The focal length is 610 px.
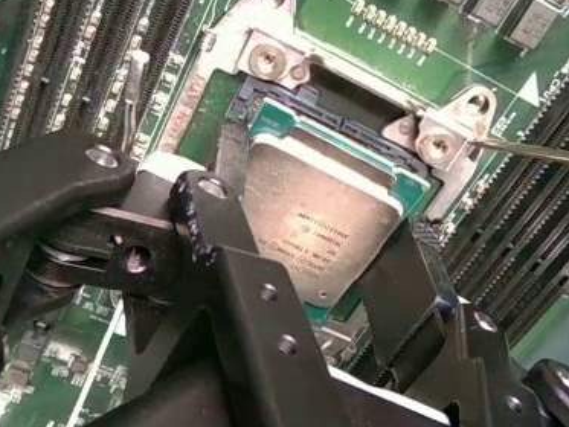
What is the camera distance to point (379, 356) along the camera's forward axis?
5.27 inches

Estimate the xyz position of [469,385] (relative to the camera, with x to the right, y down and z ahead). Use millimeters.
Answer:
(30, 28, 98)

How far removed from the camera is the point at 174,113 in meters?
0.148

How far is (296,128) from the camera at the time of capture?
13.9 cm

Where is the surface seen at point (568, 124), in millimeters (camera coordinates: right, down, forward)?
(70, -22, 151)

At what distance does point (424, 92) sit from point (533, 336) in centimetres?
8.5

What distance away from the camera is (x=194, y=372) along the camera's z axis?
7.7cm

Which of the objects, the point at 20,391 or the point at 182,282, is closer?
the point at 182,282

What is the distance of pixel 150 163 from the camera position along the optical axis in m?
0.122

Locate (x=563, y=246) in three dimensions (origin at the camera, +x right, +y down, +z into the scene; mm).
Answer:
(77, 9, 167)

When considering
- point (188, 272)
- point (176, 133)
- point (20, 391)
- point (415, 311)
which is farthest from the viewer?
point (20, 391)

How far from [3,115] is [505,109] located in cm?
12.2

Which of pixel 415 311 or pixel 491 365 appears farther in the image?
pixel 415 311

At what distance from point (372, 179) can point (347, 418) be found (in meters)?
0.083

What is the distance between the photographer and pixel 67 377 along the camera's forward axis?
7.48 inches

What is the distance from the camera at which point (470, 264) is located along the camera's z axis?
0.169m

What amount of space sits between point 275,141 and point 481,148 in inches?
1.97

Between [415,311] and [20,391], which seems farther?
[20,391]

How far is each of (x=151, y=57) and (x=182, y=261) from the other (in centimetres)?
5.8

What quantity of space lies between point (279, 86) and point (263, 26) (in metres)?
0.014

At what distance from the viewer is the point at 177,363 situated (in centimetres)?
9.4

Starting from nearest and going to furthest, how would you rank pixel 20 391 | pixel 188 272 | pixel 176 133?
pixel 188 272
pixel 176 133
pixel 20 391

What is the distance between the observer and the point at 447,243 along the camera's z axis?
0.167m
